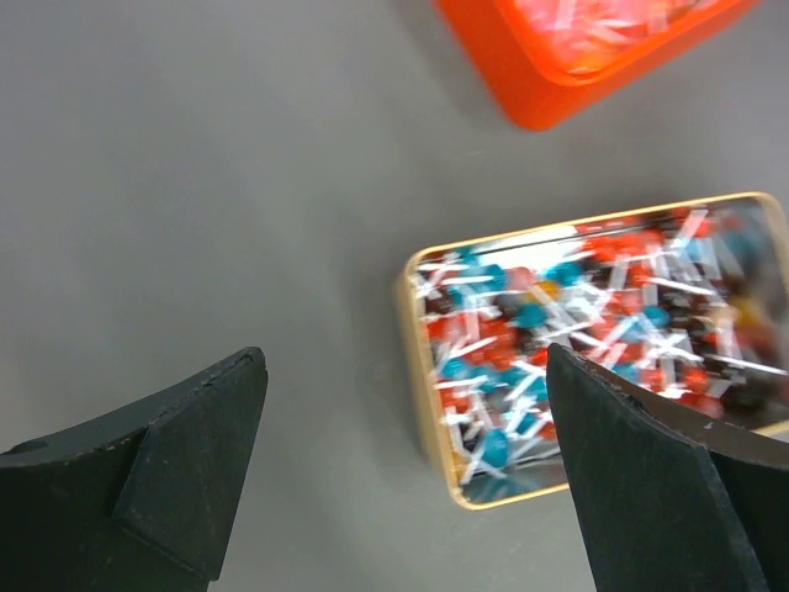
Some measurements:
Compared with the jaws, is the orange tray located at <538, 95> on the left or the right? right
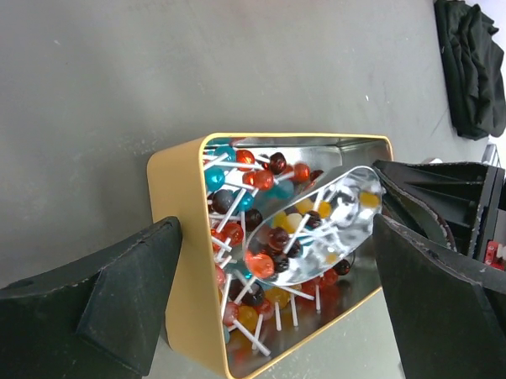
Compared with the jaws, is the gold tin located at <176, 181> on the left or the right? left
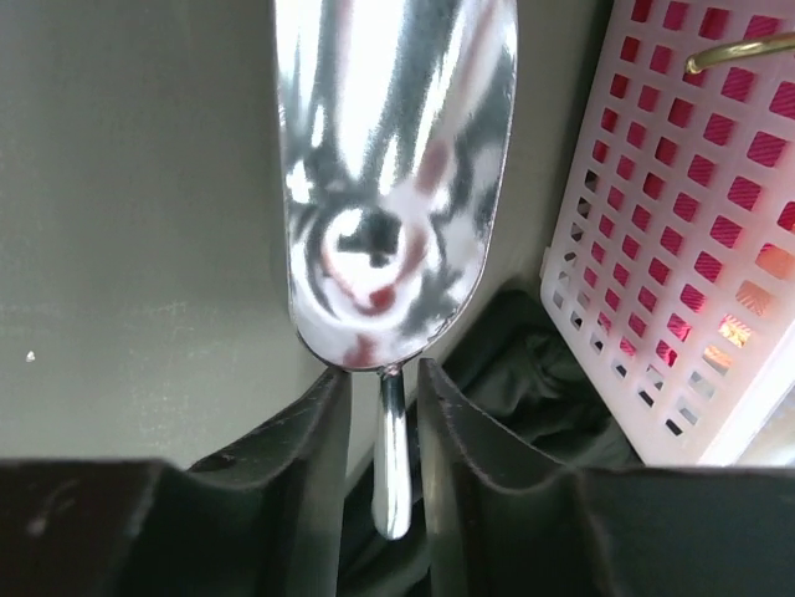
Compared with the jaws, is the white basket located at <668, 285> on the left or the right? right
